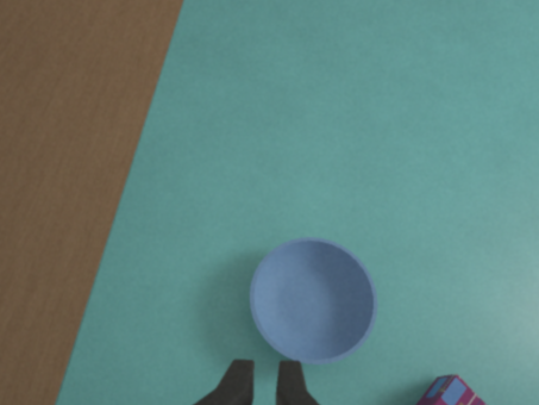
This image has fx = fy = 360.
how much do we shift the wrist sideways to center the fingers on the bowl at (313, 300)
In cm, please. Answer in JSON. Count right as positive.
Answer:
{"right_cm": 2.3}
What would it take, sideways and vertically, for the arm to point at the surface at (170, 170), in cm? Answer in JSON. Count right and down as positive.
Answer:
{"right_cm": -9.6, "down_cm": -9.0}
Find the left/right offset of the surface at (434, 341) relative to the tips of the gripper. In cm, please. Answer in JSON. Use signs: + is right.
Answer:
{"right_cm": 11.7}
